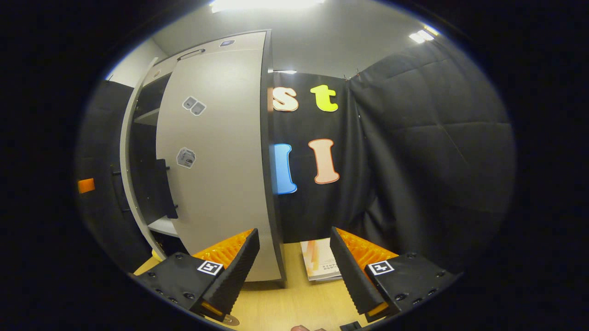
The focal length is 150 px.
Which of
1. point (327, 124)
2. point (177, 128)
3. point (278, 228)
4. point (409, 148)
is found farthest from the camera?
point (327, 124)

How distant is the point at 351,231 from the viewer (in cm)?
93.1

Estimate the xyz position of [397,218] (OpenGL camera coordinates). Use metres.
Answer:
(0.574, -0.312, -0.629)

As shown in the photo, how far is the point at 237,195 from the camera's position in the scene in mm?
298

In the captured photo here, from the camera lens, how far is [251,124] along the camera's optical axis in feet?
0.937

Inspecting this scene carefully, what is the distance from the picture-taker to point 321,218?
90.3cm

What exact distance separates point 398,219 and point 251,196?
2.564 feet

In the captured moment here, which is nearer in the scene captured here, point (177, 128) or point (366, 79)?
point (177, 128)

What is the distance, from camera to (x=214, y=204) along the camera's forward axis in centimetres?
28.6

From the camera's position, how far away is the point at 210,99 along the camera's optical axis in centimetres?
25.5

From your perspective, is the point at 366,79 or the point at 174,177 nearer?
the point at 174,177

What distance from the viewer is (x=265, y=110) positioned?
11.30 inches

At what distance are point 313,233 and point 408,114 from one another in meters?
0.993

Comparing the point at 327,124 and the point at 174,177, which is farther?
the point at 327,124

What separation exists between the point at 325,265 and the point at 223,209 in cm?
46.5

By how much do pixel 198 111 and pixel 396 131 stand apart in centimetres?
85.8

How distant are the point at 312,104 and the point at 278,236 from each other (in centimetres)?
94.7

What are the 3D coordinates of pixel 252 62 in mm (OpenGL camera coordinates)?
(-106, 303, -261)

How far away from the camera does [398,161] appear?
651 millimetres

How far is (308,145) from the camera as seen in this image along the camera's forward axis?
90.7 centimetres

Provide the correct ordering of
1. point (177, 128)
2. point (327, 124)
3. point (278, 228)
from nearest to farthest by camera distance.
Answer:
point (177, 128) → point (278, 228) → point (327, 124)

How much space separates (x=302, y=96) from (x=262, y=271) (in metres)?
1.122

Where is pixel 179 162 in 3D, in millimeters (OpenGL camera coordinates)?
(-254, 17, -249)
